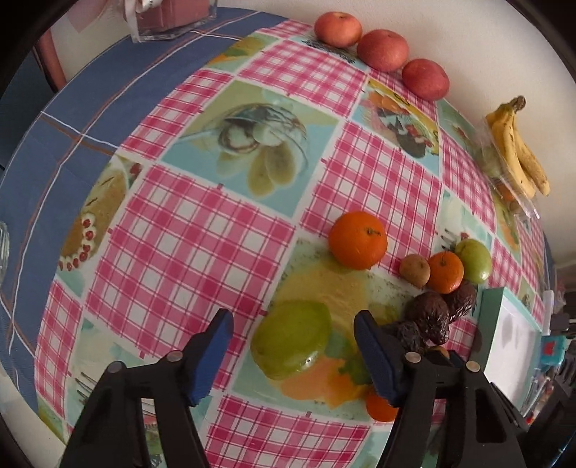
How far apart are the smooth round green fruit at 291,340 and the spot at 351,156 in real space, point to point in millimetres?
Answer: 154 mm.
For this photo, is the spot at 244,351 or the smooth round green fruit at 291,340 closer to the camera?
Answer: The smooth round green fruit at 291,340.
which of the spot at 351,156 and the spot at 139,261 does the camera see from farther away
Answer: The spot at 351,156.
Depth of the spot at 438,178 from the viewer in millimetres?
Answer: 193 mm.
